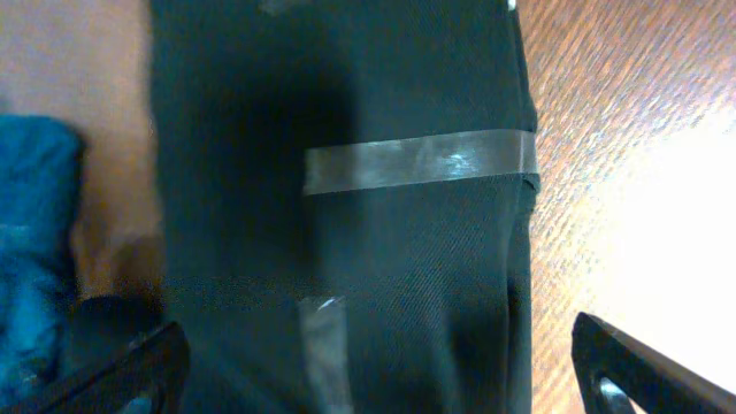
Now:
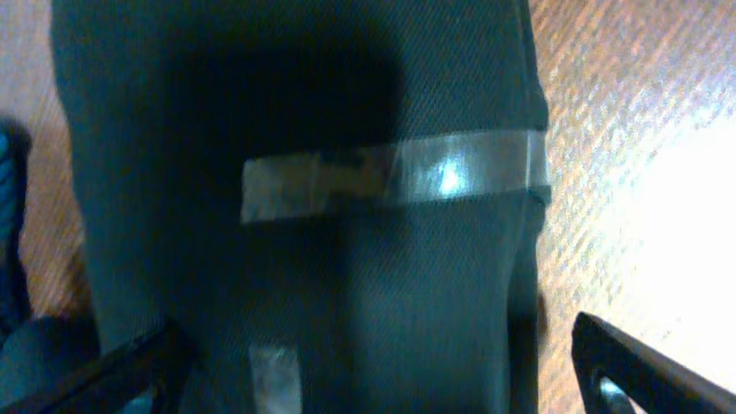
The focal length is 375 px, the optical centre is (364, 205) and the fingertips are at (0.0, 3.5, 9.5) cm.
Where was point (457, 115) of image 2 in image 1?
[466, 119]
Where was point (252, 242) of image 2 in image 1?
[312, 212]
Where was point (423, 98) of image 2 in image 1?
[441, 107]
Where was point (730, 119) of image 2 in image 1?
[679, 127]
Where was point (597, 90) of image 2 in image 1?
[577, 101]
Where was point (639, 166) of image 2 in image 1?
[611, 161]
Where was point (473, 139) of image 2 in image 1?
[478, 137]
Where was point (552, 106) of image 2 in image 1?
[541, 113]
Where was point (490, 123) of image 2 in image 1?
[492, 125]
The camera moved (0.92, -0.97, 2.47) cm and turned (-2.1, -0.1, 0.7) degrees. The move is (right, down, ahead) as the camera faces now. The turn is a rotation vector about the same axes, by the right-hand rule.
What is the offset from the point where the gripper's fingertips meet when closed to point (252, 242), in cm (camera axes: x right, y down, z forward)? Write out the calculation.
Same point in image 1: (312, 212)
Lens distortion: small
With the camera's turn undone = (312, 212) rotated by (2.1, 0.1, -0.7) degrees = (313, 199)
Parallax in x = 313 - 252 = 61 px
Pixels from centre = 313 - 364 = -51 px
Depth = (focal length * move right - pixels from centre * move ahead) / parallax = (375 * 0.92 - (-51) * 2.47) / 61 = (345 - (-125.97)) / 61 = 470.97 / 61 = 7.7 cm
Right of the camera = (x - centre x) * depth / focal length = (252 - 364) * 7.7 / 375 = -2.3 cm
Down from the camera = (y - centre y) * depth / focal length = (242 - 205) * 7.7 / 375 = 0.8 cm
From the fingertips = (right, down, depth) - fingertips = (-2.3, 0.8, 7.7) - (0.0, 3.5, 9.5) = (-2.3, -2.7, -1.8) cm
Between the fingers? no
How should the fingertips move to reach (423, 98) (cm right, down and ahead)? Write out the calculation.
Same point in image 1: (441, 107)
Lens distortion: small
With the camera's turn undone = (441, 107) rotated by (2.1, 0.1, -0.7) degrees = (441, 91)
Parallax in x = 441 - 423 = 18 px
Pixels from centre = 441 - 364 = 77 px
Depth = (focal length * move right - pixels from centre * move ahead) / parallax = (375 * 0.92 - 77 * 2.47) / 18 = (345 - 190.19) / 18 = 154.81 / 18 = 8.6 cm
Right of the camera = (x - centre x) * depth / focal length = (423 - 364) * 8.6 / 375 = 1.4 cm
Down from the camera = (y - centre y) * depth / focal length = (98 - 205) * 8.6 / 375 = -2.5 cm
From the fingertips = (right, down, depth) - fingertips = (1.4, -2.5, 8.6) - (0.0, 3.5, 9.5) = (1.4, -6.0, -0.9) cm
Between the fingers? no
